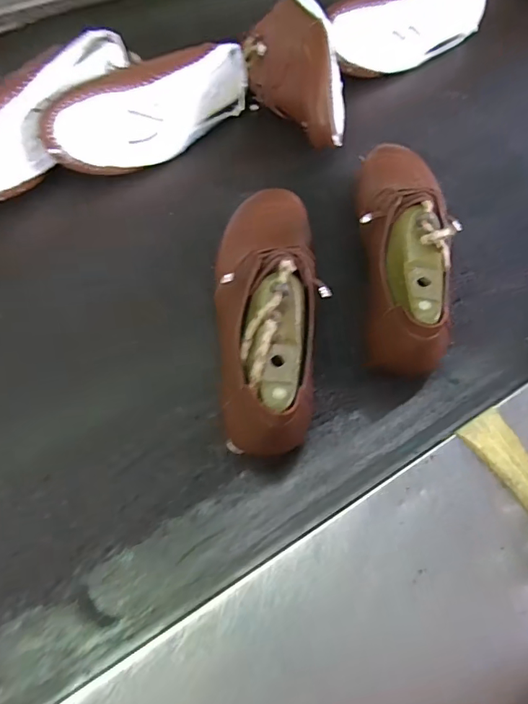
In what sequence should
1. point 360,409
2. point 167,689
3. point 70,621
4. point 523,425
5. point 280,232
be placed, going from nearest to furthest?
1. point 167,689
2. point 70,621
3. point 523,425
4. point 360,409
5. point 280,232

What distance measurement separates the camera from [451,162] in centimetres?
54.1

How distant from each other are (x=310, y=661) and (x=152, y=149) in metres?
0.46

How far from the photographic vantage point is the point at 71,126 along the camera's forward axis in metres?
0.44

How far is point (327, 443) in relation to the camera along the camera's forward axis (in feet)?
1.23

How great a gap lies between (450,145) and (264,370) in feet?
1.32

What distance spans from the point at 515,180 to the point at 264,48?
1.011ft

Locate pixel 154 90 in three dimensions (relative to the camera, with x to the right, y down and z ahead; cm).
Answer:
(-10.6, -25.2, 46.9)

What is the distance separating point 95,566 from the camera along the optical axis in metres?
0.33

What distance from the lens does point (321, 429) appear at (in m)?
0.38

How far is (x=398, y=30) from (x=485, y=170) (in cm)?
19.6

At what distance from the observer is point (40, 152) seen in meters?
0.46

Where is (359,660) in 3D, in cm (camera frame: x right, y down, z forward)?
(5.4, 17.6, 27.6)

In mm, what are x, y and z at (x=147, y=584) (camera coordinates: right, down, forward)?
(-78, 154, 323)

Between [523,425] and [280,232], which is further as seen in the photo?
[280,232]

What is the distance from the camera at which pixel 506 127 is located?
0.57m

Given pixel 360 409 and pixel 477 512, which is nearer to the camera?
pixel 477 512

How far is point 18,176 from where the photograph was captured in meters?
0.45

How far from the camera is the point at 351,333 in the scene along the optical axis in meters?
0.43

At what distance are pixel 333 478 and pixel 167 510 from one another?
4.81 inches

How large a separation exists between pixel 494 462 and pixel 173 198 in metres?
0.38

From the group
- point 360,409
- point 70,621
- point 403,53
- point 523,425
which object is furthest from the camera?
point 403,53

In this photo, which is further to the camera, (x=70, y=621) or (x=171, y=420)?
(x=171, y=420)
